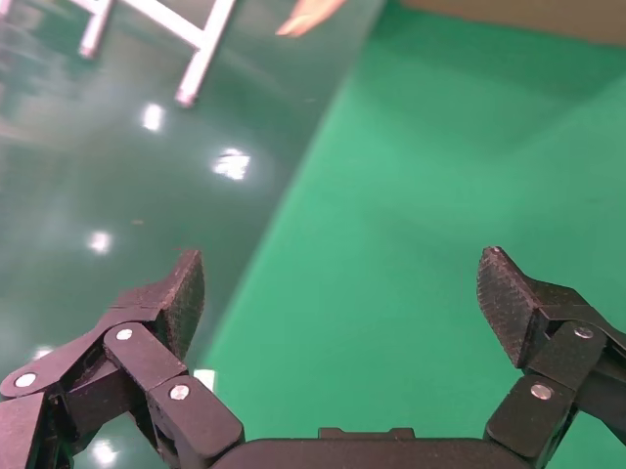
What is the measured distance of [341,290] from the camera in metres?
0.345

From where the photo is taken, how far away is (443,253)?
299 mm

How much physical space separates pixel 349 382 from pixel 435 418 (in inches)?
2.77

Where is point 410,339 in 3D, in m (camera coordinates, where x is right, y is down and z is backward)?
(0.070, 0.076, -0.306)

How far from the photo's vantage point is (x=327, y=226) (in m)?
0.360

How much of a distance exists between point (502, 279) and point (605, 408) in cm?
4.7

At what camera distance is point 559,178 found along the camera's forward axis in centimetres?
26.1

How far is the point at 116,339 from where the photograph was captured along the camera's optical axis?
0.103 m

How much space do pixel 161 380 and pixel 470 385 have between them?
0.242 meters

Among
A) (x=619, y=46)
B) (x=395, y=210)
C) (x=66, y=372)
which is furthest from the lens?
(x=395, y=210)

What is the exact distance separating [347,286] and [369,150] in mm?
111

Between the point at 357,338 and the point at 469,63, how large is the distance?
219mm

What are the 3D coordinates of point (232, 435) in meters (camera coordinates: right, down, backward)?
(-0.014, 0.036, -0.076)

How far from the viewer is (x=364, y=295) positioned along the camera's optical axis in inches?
13.07

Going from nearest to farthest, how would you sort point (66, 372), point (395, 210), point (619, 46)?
point (66, 372)
point (619, 46)
point (395, 210)

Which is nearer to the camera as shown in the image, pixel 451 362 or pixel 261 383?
pixel 451 362

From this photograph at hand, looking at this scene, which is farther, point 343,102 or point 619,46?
point 343,102

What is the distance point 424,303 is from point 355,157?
0.130 metres

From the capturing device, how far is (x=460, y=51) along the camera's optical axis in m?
0.309

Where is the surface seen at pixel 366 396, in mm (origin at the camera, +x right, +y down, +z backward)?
(40, 123, -320)

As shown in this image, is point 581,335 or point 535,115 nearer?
point 581,335

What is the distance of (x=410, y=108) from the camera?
12.91 inches

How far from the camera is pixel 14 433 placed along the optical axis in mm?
78
